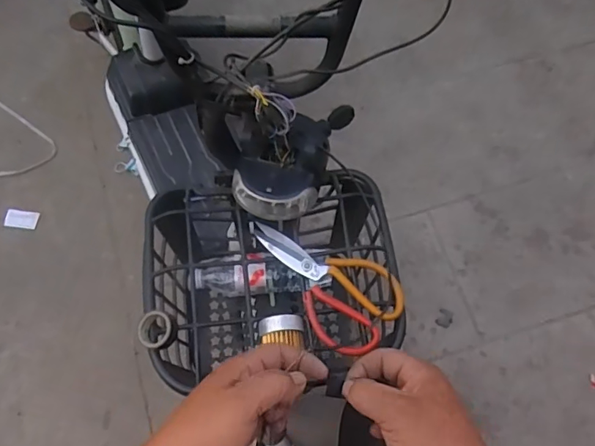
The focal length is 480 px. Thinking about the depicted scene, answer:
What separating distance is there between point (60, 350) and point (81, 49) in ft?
3.16

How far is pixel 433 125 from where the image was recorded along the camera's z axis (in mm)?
1486

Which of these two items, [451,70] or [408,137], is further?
[451,70]

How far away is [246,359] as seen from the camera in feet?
1.16

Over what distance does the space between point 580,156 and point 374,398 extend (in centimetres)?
146.6

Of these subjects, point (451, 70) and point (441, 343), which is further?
point (451, 70)

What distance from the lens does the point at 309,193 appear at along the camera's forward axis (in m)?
0.58

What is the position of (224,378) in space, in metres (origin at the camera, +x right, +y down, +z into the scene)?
(-0.051, 0.109, 0.338)

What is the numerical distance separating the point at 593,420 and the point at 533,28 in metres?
1.19

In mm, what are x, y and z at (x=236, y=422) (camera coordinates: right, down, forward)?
(-38, 127, 307)

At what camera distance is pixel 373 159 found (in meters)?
1.49

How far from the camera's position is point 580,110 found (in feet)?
5.51

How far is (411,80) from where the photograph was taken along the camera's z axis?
5.366 ft

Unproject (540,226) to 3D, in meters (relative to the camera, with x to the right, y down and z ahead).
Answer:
(0.712, 0.010, 1.412)

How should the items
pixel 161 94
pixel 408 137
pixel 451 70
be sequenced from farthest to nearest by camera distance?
pixel 451 70
pixel 408 137
pixel 161 94

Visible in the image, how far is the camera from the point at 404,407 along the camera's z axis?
0.33 m

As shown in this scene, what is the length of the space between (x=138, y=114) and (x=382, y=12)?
0.91 meters

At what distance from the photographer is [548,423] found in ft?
4.03

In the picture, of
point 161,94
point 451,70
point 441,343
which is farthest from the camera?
point 451,70

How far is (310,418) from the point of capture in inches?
47.97

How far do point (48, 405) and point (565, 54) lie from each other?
1.88 meters

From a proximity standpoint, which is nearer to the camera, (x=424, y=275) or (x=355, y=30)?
(x=424, y=275)

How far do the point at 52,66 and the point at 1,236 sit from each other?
0.59m
